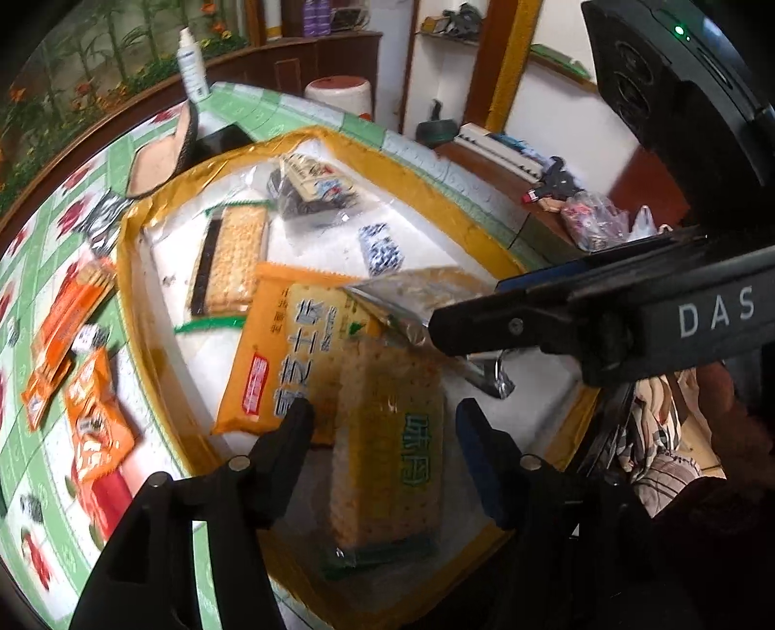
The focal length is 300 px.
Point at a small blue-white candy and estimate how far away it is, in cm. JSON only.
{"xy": [380, 247], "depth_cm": 18.1}
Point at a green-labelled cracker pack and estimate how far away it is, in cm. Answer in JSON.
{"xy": [388, 461], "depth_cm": 10.9}
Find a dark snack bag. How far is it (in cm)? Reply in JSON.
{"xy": [315, 189], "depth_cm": 17.3}
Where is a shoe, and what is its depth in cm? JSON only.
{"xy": [165, 155], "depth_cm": 25.7}
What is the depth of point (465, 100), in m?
0.99
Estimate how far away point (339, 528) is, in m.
0.10
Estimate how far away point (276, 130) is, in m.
0.28
